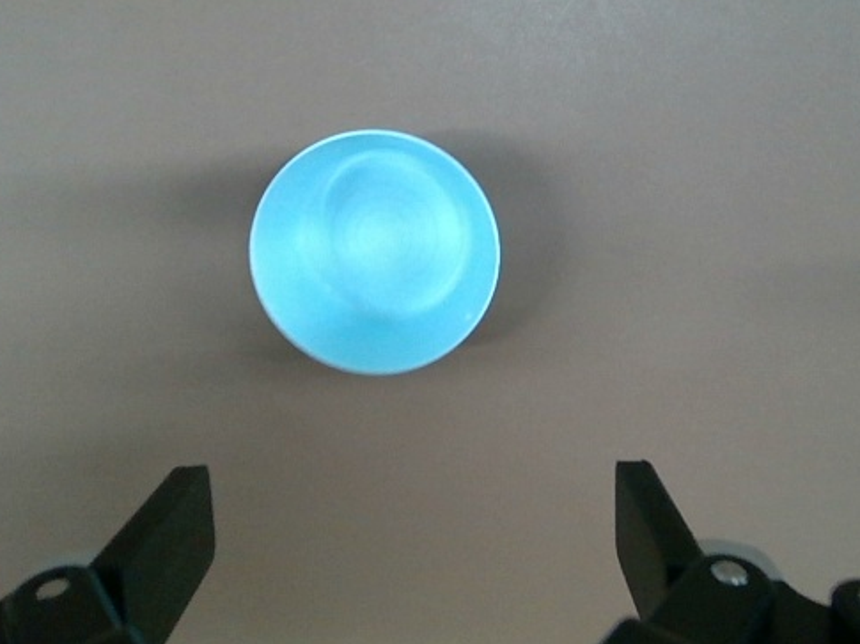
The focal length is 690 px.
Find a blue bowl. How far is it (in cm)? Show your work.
Pixel: (375, 235)
Edge pixels: (250, 251), (499, 251)
Span in pixels = 499 − 250 = 249 px
True span ≈ 12.4 cm
Distance = focal length × true span / span in pixels = 690 × 12.4 / 249 = 34.4 cm
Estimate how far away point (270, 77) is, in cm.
35.7
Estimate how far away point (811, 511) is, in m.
0.407
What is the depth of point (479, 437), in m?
0.398
